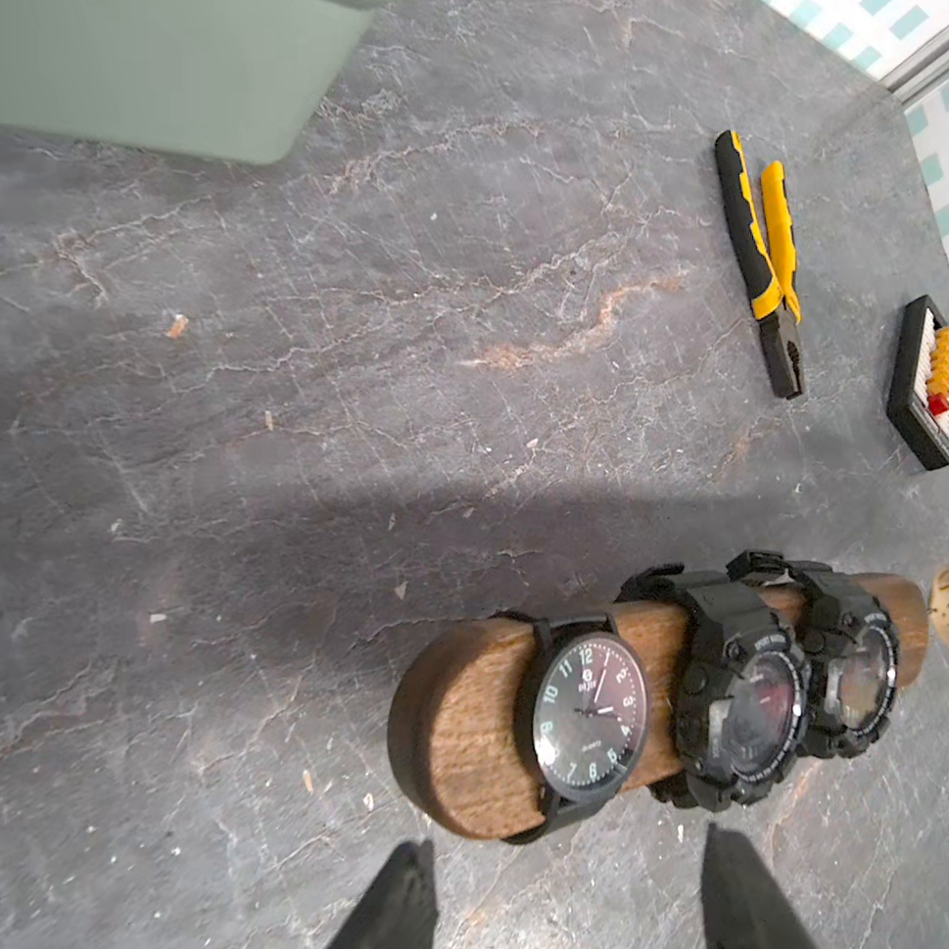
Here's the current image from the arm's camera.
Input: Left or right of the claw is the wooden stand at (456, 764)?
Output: The wooden stand? left.
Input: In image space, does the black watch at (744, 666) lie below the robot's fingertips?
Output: No.
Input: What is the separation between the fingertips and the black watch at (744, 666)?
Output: Approximately 10.6 centimeters.
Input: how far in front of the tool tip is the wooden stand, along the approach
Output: Still 4.9 centimeters.
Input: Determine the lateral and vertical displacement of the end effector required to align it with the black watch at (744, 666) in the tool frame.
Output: In the end effector's frame, pointing the fingers straight at the black watch at (744, 666) calls for a shift of 5.1 centimeters to the right and 3.5 centimeters down.
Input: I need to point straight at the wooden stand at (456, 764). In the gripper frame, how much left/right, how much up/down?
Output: It's 2.6 centimeters to the left and 3.2 centimeters down in the gripper's frame.
